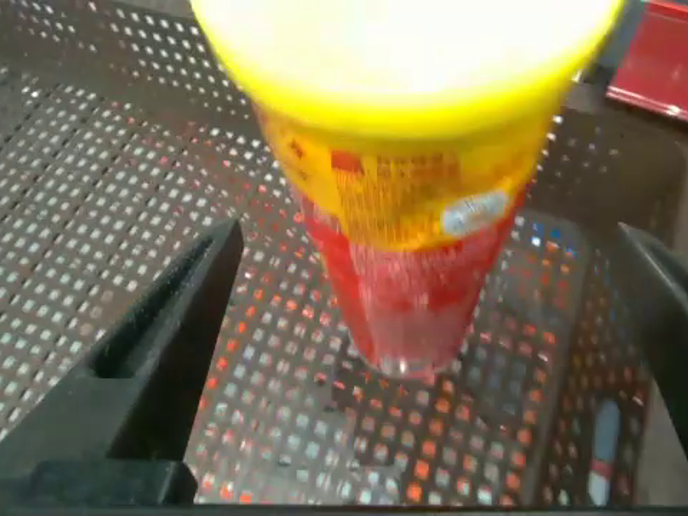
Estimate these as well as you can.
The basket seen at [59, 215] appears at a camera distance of 32.0 centimetres.
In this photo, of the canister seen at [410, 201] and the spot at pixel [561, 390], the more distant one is the spot at pixel [561, 390].
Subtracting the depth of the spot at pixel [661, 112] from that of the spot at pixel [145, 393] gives -12.0 centimetres.
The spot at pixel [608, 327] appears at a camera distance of 21.4 centimetres.
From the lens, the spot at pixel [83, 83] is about 34.7 centimetres away.
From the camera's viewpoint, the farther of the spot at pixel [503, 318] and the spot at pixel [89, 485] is the spot at pixel [503, 318].
